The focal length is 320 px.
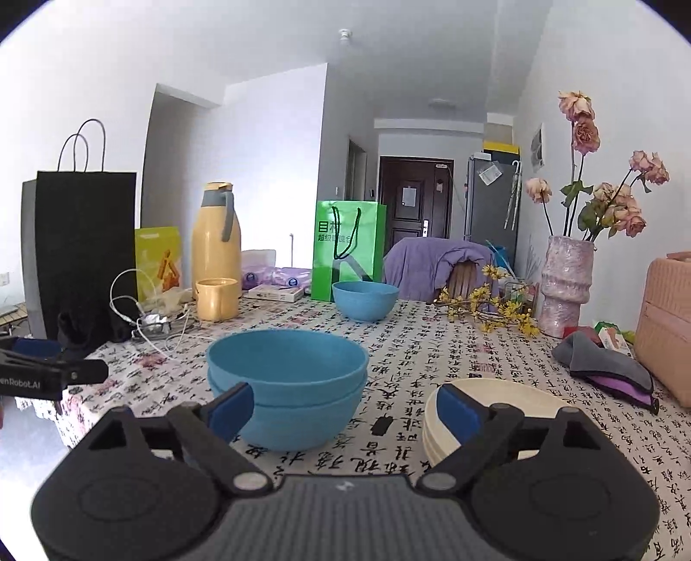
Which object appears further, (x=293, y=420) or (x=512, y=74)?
(x=512, y=74)

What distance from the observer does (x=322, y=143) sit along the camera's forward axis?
2.894 m

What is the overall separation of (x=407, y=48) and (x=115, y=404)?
320.9cm

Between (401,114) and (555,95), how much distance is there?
9.945 ft

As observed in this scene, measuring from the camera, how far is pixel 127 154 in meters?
2.141

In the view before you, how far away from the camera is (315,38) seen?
6.792ft

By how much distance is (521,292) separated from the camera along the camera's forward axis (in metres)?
1.927

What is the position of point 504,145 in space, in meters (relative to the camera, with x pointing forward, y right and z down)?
(2.777, 1.675, -1.769)

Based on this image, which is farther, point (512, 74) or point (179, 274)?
point (512, 74)

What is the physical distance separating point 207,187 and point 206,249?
0.169m

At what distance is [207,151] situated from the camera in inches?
127.76

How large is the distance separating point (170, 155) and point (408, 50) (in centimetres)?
317.5

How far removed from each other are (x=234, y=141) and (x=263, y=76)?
0.848m

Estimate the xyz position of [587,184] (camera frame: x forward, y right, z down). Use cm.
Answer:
(110.8, 113.9, -60.2)

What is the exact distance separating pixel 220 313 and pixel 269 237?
9.125 feet

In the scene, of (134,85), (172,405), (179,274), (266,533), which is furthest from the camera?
(134,85)

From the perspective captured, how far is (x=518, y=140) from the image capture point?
2.723m

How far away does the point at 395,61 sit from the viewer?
7.940 ft

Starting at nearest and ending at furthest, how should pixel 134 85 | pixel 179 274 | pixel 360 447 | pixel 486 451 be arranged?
pixel 486 451 → pixel 360 447 → pixel 179 274 → pixel 134 85

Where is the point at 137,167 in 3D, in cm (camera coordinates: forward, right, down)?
(230.2, -194.7, -134.3)

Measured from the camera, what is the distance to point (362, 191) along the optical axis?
436.0cm

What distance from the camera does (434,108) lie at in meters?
3.549

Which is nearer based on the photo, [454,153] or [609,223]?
[609,223]
